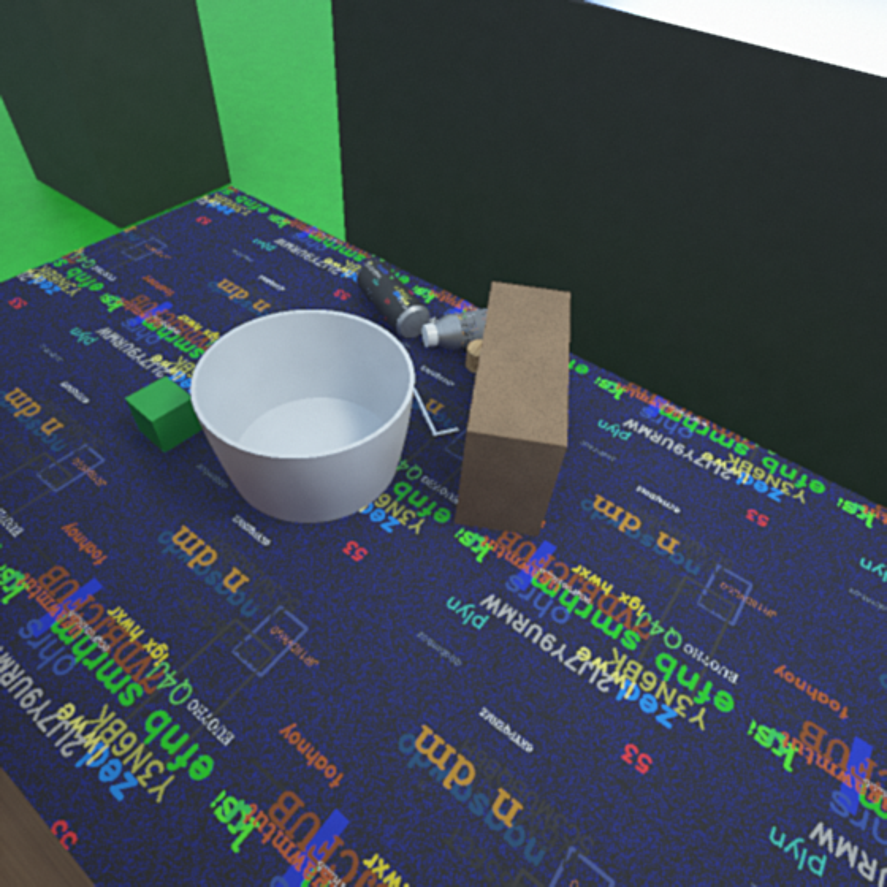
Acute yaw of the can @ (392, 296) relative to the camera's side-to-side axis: 59 deg
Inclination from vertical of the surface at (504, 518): 0 deg
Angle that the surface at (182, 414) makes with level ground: 89 deg
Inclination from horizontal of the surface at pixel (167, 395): 0 deg
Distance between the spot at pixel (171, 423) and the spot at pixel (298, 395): 6.0 in
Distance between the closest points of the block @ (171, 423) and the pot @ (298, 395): 1.5 in
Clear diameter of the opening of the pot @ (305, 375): 8.4 in
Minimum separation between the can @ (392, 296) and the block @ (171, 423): 11.2 in
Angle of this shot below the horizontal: 48 deg
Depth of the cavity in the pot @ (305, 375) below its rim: 4.7 in
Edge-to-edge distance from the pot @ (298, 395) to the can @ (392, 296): 5.0 in
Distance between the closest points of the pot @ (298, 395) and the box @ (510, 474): 2.4 in
